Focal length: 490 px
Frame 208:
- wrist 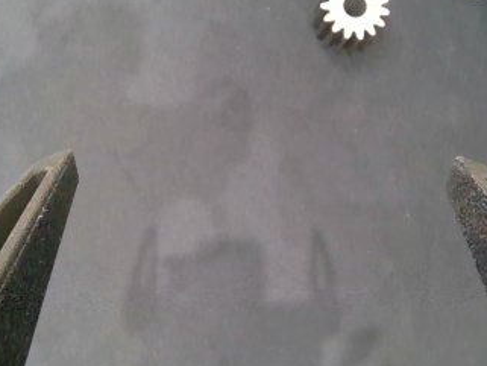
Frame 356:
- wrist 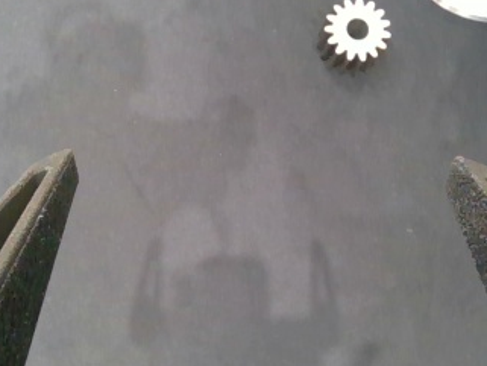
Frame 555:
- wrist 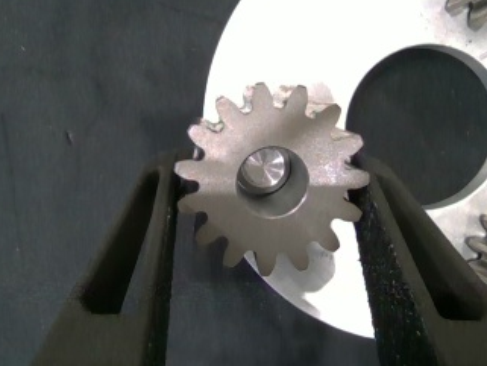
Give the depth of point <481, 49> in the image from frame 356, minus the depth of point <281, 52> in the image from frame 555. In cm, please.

20.0

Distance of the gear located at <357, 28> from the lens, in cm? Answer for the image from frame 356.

32.4

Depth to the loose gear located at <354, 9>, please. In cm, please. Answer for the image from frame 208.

31.2

